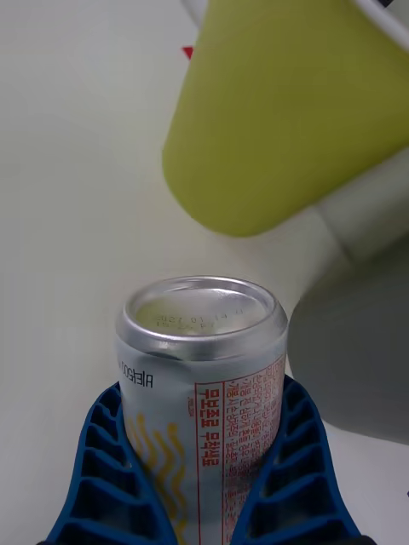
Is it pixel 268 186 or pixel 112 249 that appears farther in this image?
pixel 112 249

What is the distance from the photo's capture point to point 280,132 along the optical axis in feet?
0.708

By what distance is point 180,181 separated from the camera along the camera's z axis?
324 mm

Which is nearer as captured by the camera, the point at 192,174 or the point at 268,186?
the point at 268,186

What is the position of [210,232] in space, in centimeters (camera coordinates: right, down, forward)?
(0.8, -4.3, 34.8)

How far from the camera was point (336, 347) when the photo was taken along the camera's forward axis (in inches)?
10.70

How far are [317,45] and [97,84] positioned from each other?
0.269m

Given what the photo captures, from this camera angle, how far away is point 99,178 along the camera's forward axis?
0.317 m

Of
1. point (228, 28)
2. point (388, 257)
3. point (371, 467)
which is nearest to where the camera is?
point (228, 28)

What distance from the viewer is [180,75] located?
405 mm

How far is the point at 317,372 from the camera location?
0.978 ft

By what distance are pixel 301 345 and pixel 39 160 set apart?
11.66 inches

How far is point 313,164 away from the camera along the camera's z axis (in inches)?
9.15

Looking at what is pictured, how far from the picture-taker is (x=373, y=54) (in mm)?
152

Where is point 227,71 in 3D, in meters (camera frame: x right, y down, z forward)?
(0.016, -0.127, 0.210)

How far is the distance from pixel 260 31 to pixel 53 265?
0.220 metres

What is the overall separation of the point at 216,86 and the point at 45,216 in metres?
0.174

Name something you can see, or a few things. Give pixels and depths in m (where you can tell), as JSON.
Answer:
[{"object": "gray bin", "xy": [359, 358], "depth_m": 0.251}, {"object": "can", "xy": [204, 375]}, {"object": "light green bin", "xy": [282, 111], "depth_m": 0.202}]
